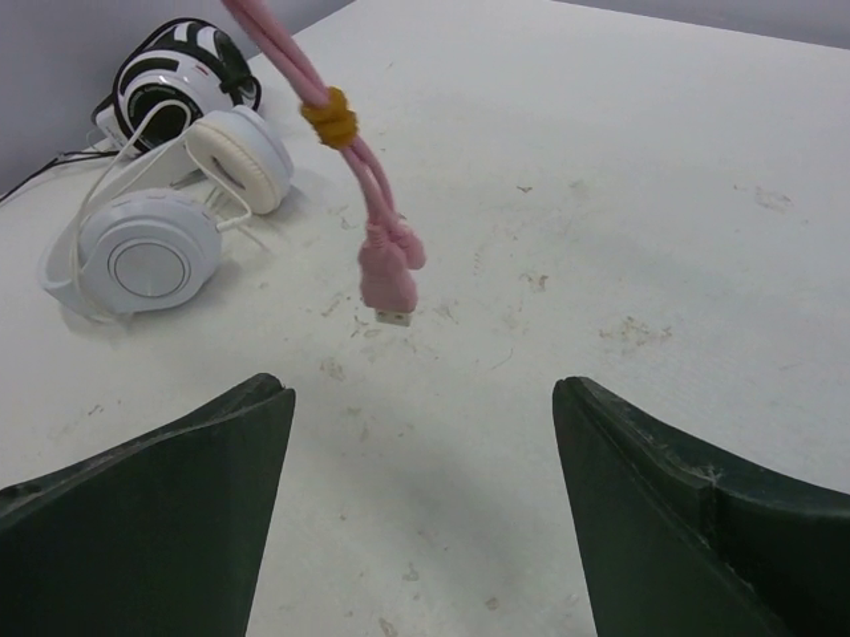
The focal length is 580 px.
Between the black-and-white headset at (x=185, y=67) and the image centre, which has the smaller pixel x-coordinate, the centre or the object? the object
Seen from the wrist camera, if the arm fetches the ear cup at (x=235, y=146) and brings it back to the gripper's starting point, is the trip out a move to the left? yes
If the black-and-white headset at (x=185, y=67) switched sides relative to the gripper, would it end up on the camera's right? yes
